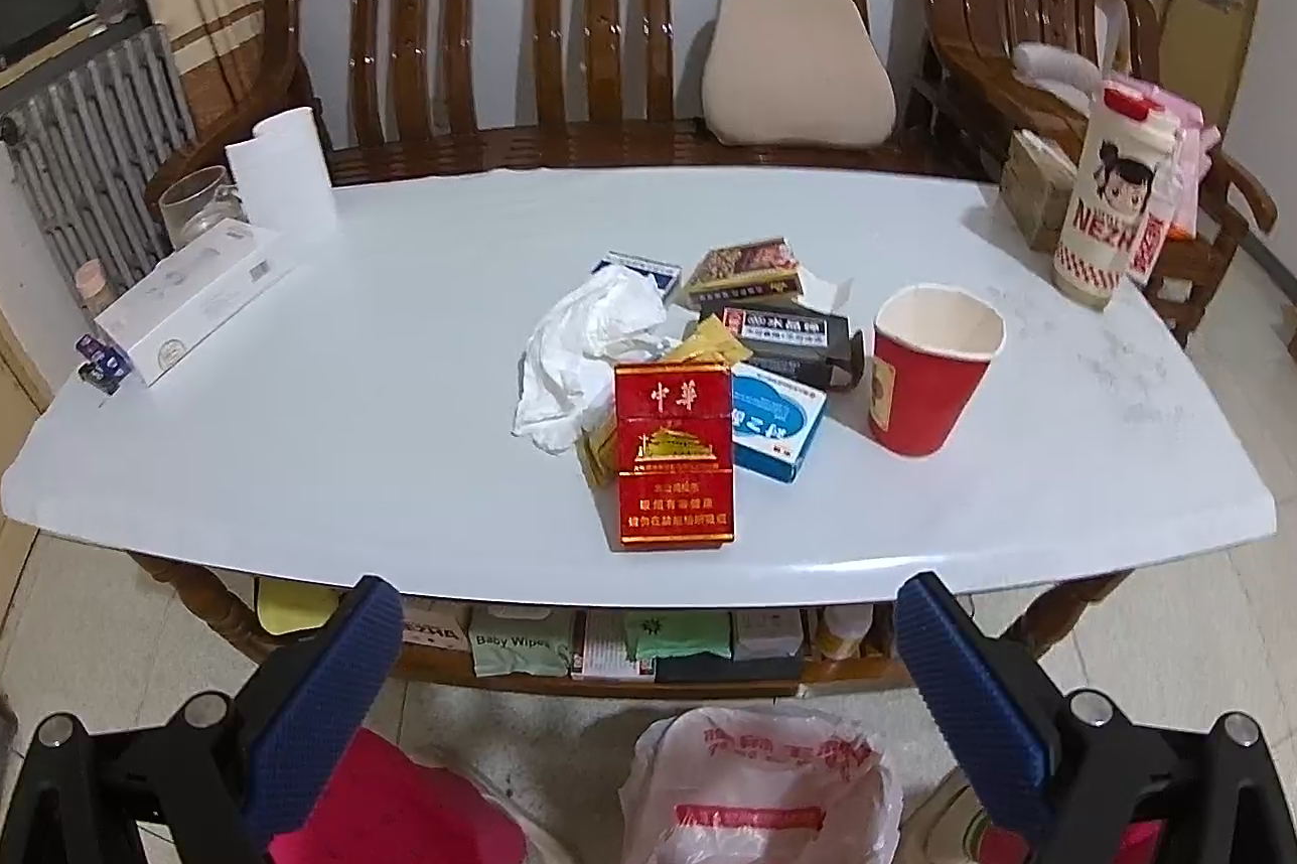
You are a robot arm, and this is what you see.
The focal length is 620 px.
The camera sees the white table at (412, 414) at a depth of 15.0 inches.
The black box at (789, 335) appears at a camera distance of 15.1 inches.
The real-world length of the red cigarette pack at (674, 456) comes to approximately 3.5 inches.
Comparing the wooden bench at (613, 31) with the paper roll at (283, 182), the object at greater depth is the wooden bench.
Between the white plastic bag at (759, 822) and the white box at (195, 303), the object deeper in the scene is the white plastic bag.
